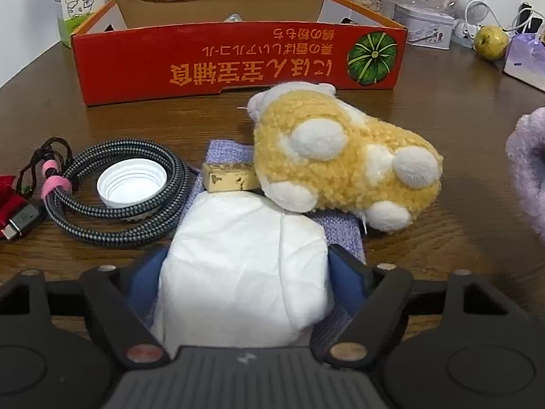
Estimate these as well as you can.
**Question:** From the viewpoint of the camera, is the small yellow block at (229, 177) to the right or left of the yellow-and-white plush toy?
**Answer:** left

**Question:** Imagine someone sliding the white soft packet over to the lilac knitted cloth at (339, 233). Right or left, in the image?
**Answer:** right

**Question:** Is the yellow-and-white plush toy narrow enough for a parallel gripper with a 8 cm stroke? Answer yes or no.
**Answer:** yes

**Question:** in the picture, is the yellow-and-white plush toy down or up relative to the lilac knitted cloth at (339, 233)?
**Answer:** up

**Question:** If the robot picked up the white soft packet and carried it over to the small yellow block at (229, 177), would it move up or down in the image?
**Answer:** up

